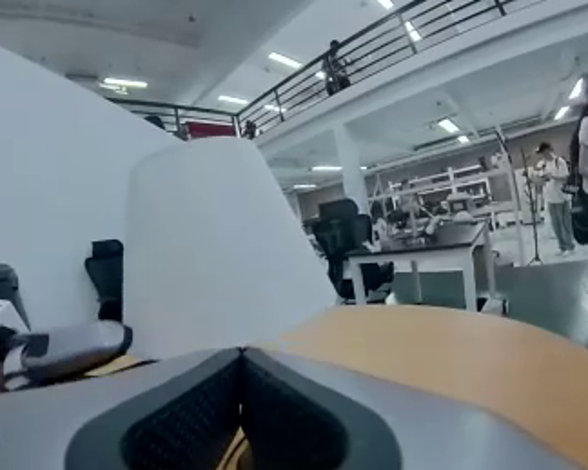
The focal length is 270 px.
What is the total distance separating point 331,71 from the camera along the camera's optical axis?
3762 millimetres

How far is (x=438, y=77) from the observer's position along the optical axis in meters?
2.733

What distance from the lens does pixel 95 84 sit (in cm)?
491.4

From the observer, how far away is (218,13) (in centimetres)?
423.6

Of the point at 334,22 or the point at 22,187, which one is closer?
the point at 22,187

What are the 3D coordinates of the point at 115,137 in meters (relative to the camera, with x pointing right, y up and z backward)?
(-1.750, 0.972, -2.249)

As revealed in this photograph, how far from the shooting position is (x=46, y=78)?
168.3 centimetres

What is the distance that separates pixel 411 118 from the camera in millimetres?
3910

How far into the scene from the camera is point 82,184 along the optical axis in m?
1.956

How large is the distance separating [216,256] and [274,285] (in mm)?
46

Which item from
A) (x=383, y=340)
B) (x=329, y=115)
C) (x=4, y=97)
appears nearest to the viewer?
(x=383, y=340)

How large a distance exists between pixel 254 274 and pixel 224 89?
24.133ft

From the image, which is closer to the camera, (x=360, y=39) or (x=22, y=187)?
(x=22, y=187)

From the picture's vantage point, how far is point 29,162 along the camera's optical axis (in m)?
1.582

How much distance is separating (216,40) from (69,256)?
17.640 feet

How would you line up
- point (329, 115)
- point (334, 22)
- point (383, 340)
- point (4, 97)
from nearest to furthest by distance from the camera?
1. point (383, 340)
2. point (4, 97)
3. point (329, 115)
4. point (334, 22)

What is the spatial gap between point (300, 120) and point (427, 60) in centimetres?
190.9

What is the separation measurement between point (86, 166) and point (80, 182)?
0.558ft

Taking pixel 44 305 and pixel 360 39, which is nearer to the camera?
pixel 44 305

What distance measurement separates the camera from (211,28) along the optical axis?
4591mm

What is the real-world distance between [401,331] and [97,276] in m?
2.255

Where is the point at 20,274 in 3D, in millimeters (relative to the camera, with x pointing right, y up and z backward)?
(-2047, -349, -1467)

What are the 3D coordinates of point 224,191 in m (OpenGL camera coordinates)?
(-0.053, 0.034, -0.204)
